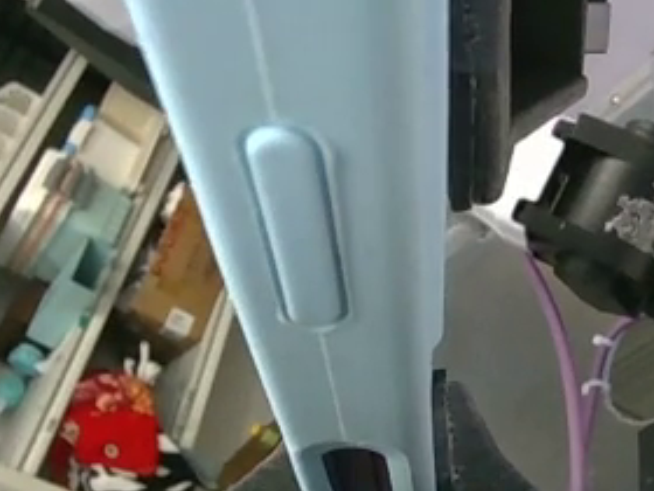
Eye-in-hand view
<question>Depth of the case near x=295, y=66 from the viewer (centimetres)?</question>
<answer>roughly 5.8 cm</answer>
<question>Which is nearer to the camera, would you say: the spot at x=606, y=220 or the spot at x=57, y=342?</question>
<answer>the spot at x=606, y=220</answer>
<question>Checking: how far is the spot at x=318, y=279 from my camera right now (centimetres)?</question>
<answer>roughly 7.1 cm</answer>
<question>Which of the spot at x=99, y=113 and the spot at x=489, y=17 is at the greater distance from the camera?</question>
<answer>the spot at x=99, y=113</answer>
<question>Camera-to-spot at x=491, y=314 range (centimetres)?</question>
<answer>roughly 74.9 cm</answer>
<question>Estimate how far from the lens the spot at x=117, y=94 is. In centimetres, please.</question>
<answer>roughly 262.4 cm</answer>
